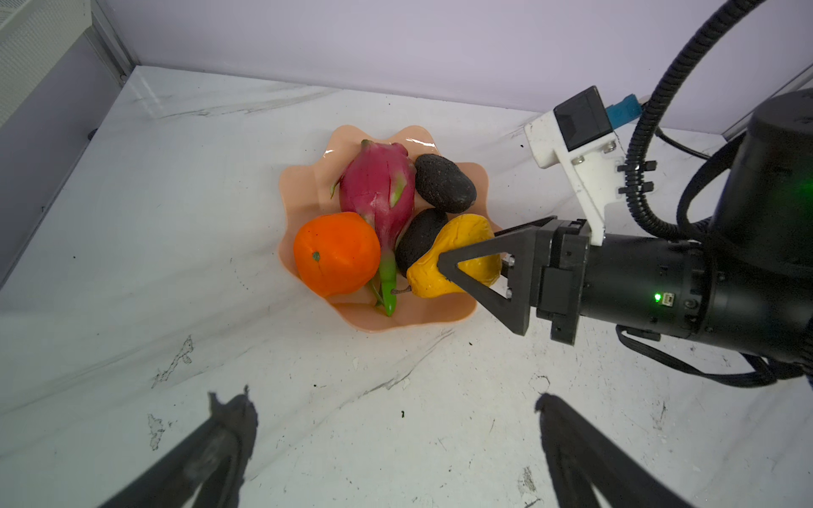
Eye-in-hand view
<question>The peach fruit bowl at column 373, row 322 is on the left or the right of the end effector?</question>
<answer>Looks like left.</answer>
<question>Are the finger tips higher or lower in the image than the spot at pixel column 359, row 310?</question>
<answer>The finger tips are lower in the image.</answer>
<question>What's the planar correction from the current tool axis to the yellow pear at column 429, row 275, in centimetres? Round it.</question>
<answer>To line the gripper up with the yellow pear at column 429, row 275 in its own frame, it should move 2 centimetres to the right and 4 centimetres down.</answer>
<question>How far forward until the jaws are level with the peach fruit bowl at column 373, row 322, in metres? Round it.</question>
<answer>Looks like 0.14 metres.</answer>
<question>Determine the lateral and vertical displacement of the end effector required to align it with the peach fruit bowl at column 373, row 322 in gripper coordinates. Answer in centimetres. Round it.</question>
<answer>Go 3 centimetres to the left and 9 centimetres down.</answer>
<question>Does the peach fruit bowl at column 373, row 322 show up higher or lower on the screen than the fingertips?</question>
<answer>The peach fruit bowl at column 373, row 322 is higher in the image.</answer>
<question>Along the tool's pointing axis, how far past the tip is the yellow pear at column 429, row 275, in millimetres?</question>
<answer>I'd say 139 millimetres.</answer>
